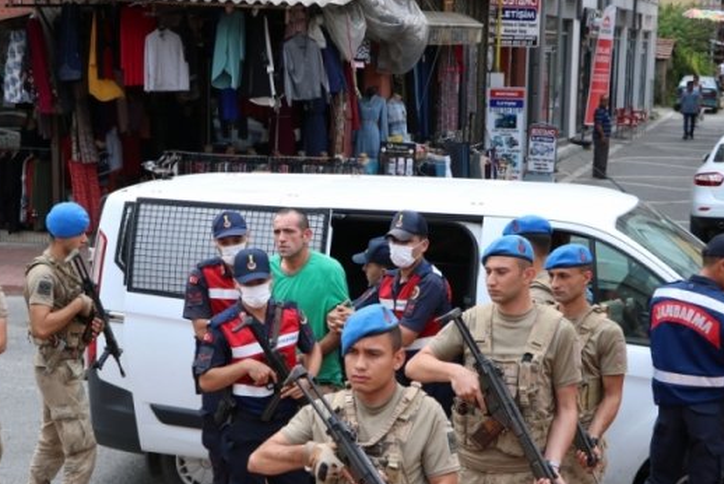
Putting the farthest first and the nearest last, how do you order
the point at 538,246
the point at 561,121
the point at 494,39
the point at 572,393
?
the point at 561,121 > the point at 494,39 > the point at 538,246 > the point at 572,393

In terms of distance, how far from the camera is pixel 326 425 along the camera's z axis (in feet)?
14.3

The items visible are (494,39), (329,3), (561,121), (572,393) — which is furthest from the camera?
(561,121)

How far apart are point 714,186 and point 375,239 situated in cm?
1235

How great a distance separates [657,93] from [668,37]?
8.07 ft

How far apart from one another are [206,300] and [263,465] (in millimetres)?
2111

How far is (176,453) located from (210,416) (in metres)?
1.45

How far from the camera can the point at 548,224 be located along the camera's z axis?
6541 millimetres

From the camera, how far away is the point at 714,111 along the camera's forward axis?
5229cm

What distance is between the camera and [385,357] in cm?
439

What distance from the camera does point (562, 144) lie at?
3496cm

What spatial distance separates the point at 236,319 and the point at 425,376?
3.54ft

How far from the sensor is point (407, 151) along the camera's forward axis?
1668 centimetres

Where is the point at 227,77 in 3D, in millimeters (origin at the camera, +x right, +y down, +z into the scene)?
(-1609, -1958, 15402)

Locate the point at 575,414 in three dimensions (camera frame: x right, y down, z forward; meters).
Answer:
(0.88, 0.71, 5.35)

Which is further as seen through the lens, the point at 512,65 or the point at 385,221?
the point at 512,65

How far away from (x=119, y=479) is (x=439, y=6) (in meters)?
14.8

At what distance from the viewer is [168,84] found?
15474 mm

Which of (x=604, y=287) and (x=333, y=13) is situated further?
(x=333, y=13)

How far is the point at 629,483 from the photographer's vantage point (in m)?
7.09

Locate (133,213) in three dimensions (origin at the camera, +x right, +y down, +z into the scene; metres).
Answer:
(-1.36, -0.17, 7.65)

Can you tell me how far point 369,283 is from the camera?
723 centimetres

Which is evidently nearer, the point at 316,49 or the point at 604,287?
the point at 604,287
